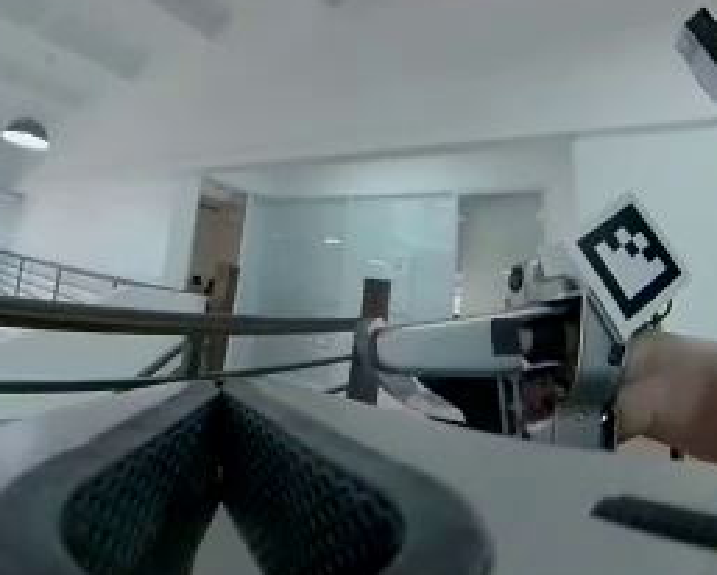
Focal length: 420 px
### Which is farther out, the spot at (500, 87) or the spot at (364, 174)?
the spot at (364, 174)

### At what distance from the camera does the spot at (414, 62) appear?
2.92 m

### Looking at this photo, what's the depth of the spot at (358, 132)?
3.11 m

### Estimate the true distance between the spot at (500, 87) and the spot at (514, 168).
1.64 m

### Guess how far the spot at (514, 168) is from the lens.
4.22 m

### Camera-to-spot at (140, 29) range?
3.58 m

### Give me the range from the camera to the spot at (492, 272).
4.83 m

